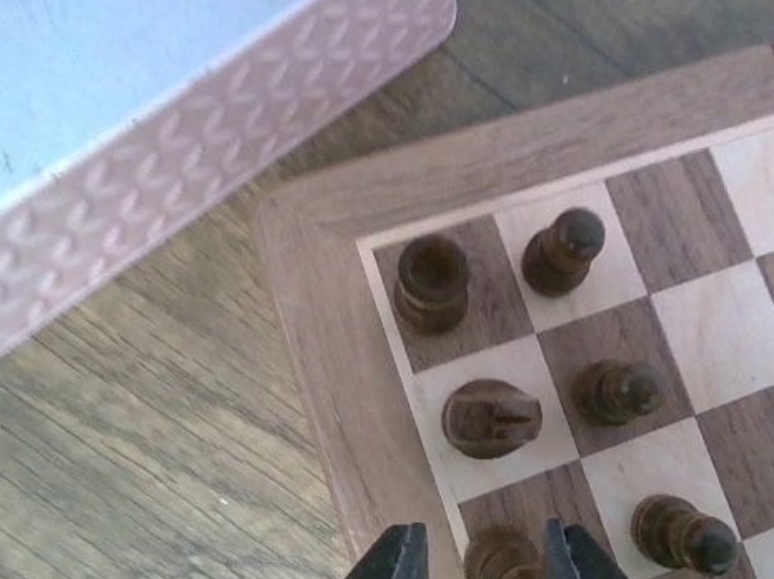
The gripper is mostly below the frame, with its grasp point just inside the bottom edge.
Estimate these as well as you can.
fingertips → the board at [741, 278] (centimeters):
10.3
